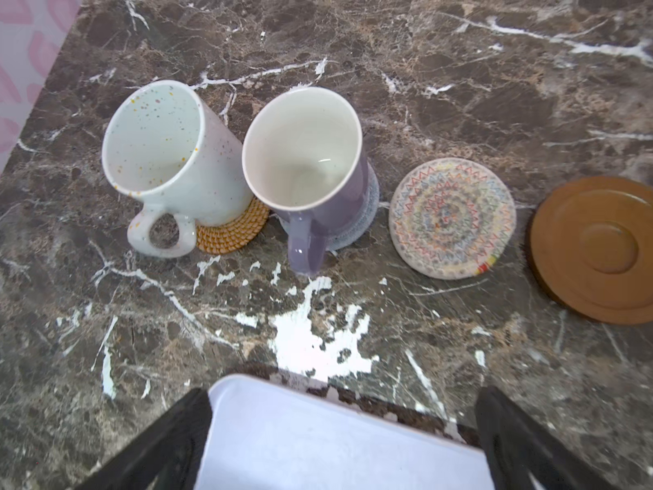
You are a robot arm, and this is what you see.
* **the brown wooden dish @ (611, 237) left/right of gripper:** Right.
* **forward gap from the jaw tips along the approach axis to the brown wooden dish @ (611, 237):** 13.1cm.
